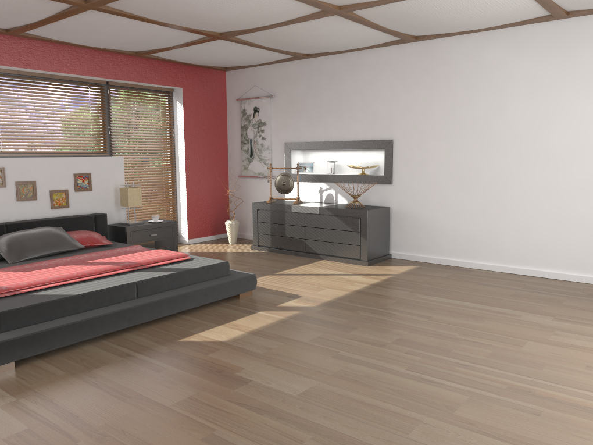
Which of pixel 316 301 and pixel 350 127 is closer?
pixel 316 301

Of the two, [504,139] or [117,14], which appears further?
[504,139]

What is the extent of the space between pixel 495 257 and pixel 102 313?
3.85 m

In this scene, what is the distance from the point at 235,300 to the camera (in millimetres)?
4309

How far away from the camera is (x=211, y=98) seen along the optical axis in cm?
724

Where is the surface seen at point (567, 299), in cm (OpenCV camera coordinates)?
(223, 64, 425)

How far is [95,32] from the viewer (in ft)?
15.6

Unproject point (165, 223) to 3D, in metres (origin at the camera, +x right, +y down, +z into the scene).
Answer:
(-1.56, 0.01, 6.12)

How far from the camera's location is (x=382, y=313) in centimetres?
393

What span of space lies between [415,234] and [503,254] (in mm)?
973

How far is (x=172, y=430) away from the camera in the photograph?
227 centimetres

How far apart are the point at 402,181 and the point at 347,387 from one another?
357cm

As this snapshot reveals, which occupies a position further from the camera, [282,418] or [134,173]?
[134,173]

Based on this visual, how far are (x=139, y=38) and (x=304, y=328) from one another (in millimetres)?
3257

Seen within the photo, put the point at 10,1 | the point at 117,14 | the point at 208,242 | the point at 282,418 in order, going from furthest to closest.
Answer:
the point at 208,242, the point at 117,14, the point at 10,1, the point at 282,418

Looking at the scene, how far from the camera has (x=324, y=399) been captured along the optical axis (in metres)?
2.54

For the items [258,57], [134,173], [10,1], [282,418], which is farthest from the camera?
[134,173]

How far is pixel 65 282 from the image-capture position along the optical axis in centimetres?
360

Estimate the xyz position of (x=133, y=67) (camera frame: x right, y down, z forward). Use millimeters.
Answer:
(-1974, -1879, 6243)

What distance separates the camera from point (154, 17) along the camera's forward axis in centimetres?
435

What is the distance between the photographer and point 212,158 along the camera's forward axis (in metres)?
7.34

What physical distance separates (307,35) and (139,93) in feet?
8.67

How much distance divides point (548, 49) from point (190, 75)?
4.34 m
